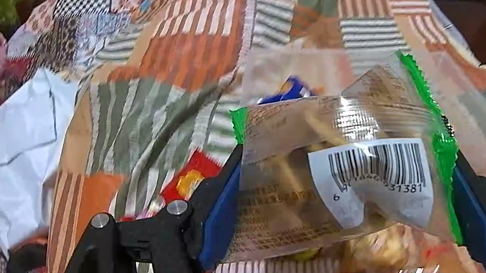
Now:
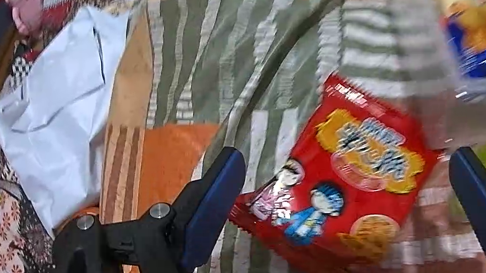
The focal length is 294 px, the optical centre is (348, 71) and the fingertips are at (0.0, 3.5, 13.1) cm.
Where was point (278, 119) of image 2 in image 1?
[163, 175]
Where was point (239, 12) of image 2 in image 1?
[146, 101]
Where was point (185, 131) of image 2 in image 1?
[108, 178]
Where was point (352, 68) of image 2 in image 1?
[212, 146]
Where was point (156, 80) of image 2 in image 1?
[93, 142]
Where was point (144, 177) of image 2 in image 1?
[82, 209]
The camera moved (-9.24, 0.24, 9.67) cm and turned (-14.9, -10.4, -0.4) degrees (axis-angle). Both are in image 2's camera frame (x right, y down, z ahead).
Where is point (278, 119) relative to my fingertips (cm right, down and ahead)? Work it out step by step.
Same point in image 1: (163, 175)
Lens distortion: too large to triangulate
Depth by eye ≈ 19.5 cm
Right of the camera ≈ -4.8 cm
Down from the camera ≈ 3.3 cm
From the fingertips = (right, down, depth) - fingertips = (-4.8, 3.3, 19.5) - (0.0, 3.5, 13.1) = (-4.8, -0.2, 6.4) cm
Between the fingers? no
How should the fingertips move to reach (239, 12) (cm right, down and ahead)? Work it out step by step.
Same point in image 1: (146, 101)
Lens distortion: too large to triangulate
Depth by eye ≈ 21.7 cm
Right of the camera ≈ -8.6 cm
Down from the camera ≈ -4.6 cm
From the fingertips = (right, down, depth) - fingertips = (-8.6, -4.6, 21.7) - (0.0, 3.5, 13.1) = (-8.6, -8.1, 8.6) cm
Between the fingers? no
